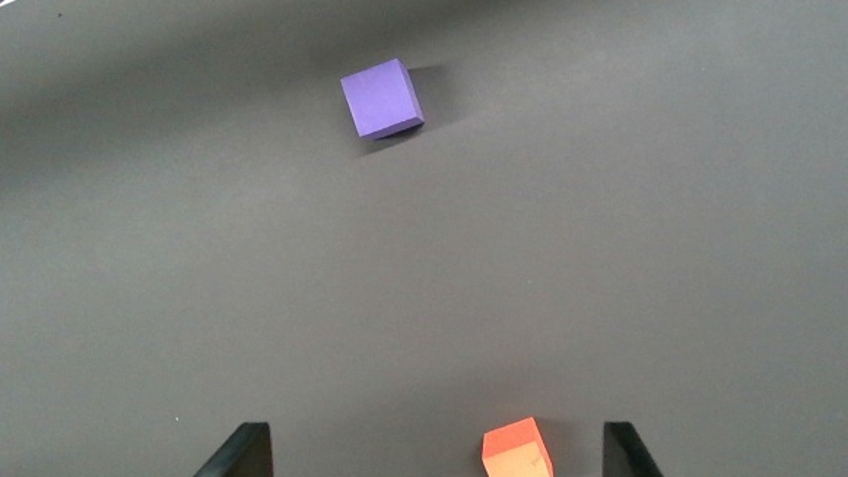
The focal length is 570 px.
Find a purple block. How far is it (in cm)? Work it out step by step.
Location: (380, 94)
Opposite edges: (370, 67), (393, 133)
Size in pixels = √((393 - 370)² + (133 - 67)²) = 70 px
Physical size ≈ 6.8 cm
Distance = focal length · physical size / size in pixels = 570 · 6.8 / 70 = 55.4 cm
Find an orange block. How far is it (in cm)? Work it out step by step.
Location: (515, 460)
Opposite edges: (487, 474), (548, 453)
Size in pixels = √((548 - 487)² + (474 - 453)²) = 65 px
Physical size ≈ 6.8 cm
Distance = focal length · physical size / size in pixels = 570 · 6.8 / 65 = 59.6 cm
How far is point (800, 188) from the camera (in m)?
0.595
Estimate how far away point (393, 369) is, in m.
0.652
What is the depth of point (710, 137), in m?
0.595
